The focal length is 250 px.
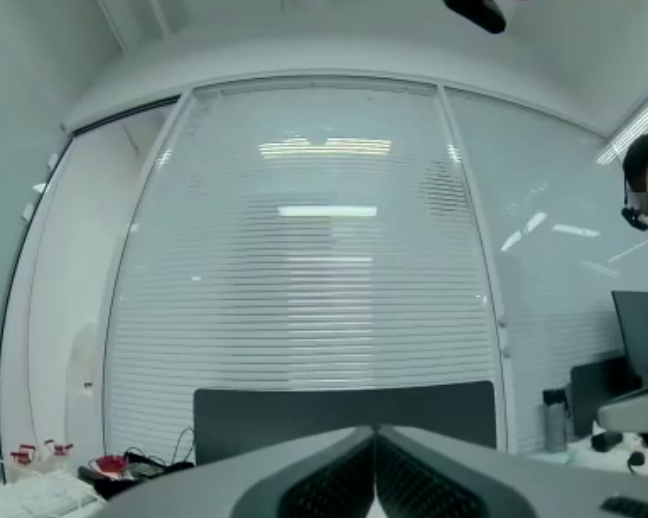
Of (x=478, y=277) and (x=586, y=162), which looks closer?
(x=478, y=277)

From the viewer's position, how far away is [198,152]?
1.028m

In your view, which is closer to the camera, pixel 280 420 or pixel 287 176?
pixel 280 420

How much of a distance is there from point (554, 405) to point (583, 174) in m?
1.207

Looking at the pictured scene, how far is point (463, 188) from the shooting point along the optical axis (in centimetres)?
86.7

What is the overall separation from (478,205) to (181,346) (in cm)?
108.1

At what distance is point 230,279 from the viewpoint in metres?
0.765

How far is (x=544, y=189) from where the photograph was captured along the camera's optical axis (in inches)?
34.05

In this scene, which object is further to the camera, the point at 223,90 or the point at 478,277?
the point at 223,90

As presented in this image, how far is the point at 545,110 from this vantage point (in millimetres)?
1120

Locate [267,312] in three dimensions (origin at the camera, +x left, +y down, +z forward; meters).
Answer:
(0.162, 0.149, 0.711)

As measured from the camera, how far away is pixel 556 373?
0.548m

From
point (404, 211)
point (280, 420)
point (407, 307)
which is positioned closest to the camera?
point (280, 420)

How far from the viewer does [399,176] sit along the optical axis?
2.955ft

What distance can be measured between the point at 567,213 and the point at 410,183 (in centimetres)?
72.7

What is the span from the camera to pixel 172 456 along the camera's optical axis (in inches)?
21.41

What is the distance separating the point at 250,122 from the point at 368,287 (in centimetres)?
89.7

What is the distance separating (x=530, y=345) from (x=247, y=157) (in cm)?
120.2

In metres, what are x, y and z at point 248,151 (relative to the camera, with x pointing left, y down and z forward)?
(0.299, -0.428, 1.002)

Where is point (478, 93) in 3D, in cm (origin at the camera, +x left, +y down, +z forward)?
(-77.8, -93.6, 113.8)

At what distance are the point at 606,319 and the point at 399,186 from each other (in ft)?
3.191

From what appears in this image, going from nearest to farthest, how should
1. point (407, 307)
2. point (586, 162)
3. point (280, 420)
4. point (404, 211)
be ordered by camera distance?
point (280, 420) → point (407, 307) → point (404, 211) → point (586, 162)

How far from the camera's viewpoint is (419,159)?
937mm
